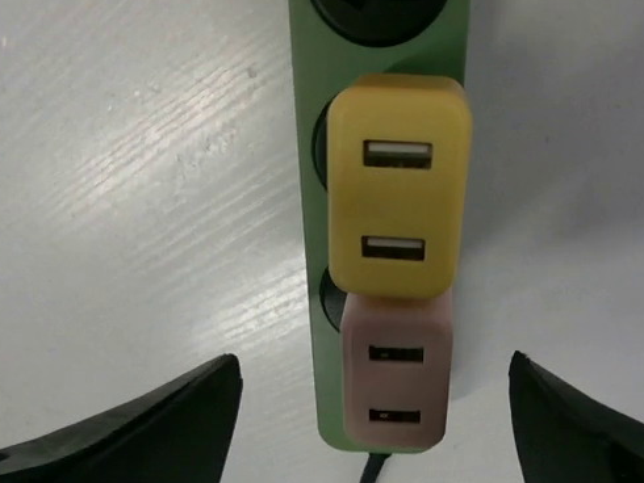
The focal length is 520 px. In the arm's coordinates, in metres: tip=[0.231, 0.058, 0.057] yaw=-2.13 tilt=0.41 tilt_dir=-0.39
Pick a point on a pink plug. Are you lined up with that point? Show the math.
Pink plug: pixel (396, 340)
Where the gripper would land: (371, 369)
Gap right in the image ≈ 0.009 m
Gap up in the image ≈ 0.026 m
Image right, in the arm's axes = (cos(yaw), sin(yaw)) = (cos(-2.13), sin(-2.13)) = (-0.531, -0.848)
Image up, in the arm's axes = (-sin(yaw), cos(yaw)) = (0.848, -0.531)
Move = gap right × image right + gap up × image up = 0.009 × (-0.531, -0.848) + 0.026 × (0.848, -0.531) = (0.017, -0.021) m
Target = tip + move = (0.231, 0.058) + (0.017, -0.021) = (0.248, 0.037) m
Length of the move = √(0.017² + (-0.021)²) = 0.027 m
Lined up (within 0.02 m)? 0.027 ≥ 0.02, so no
